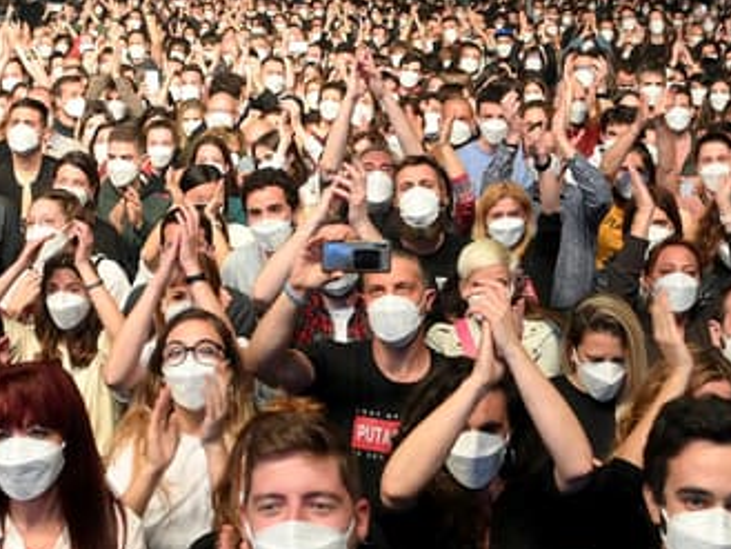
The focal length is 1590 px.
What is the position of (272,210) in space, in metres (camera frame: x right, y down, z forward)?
(-0.39, -0.27, 6.61)

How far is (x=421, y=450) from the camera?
367cm

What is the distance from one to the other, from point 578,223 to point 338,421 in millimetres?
3254

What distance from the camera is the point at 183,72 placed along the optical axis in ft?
44.3

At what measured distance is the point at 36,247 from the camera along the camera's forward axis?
19.5ft

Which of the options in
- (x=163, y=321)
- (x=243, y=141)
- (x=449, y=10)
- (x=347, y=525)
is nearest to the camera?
(x=347, y=525)

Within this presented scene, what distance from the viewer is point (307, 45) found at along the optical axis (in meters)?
18.4

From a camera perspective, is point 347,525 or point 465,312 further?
point 465,312

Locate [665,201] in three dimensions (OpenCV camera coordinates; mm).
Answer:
(1460, -359, 7812)

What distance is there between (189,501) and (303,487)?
4.30ft

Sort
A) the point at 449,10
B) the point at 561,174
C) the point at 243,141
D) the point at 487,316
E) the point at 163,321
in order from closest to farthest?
the point at 487,316 → the point at 163,321 → the point at 561,174 → the point at 243,141 → the point at 449,10

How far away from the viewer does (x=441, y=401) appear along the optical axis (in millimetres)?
4072

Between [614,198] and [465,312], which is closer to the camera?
[465,312]

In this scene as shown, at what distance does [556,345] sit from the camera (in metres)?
5.36

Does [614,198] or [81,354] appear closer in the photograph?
[81,354]

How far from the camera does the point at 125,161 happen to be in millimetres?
8769

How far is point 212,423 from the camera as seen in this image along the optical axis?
4.31 metres

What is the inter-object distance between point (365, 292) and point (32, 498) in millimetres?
1368

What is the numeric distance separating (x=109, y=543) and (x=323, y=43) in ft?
53.8

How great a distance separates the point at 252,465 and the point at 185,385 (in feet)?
4.46

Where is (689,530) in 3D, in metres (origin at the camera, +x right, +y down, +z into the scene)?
(0.63, 0.49, 3.13)

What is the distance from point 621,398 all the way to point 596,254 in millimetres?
3205

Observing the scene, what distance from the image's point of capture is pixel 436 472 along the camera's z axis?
3796 millimetres
